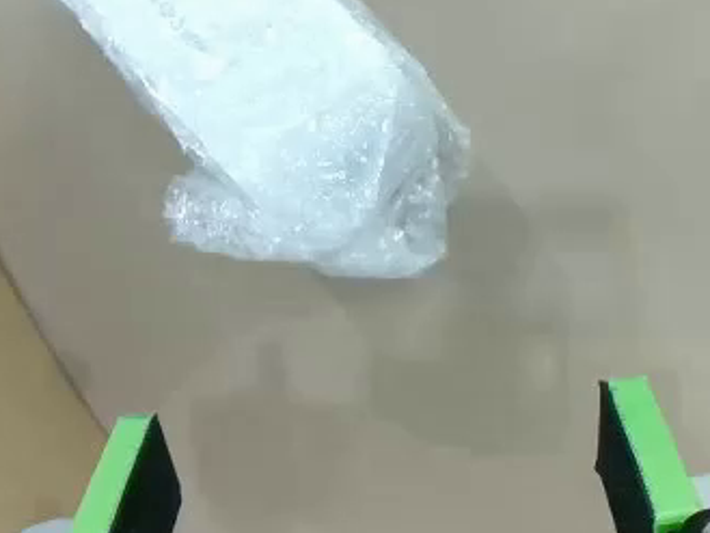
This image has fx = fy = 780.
Query: Which is the more distant of the point at [18, 33] and the point at [562, 421]?
Result: The point at [18, 33]
Query: camera to the point at [575, 203] distance pls
No need to be exact.
Result: 9 in
Query: Estimate depth: the point at [22, 20]. No need to be exact.
Result: 11 in
Query: From the camera, how far is the point at [117, 130]? No need to be exact.
Result: 11 in
Query: For this image, determine the depth of the point at [78, 253]. No need to be exact.
Result: 11 in
Query: Estimate the distance from the camera to the point at [39, 214]. No need to be exact.
Result: 11 in
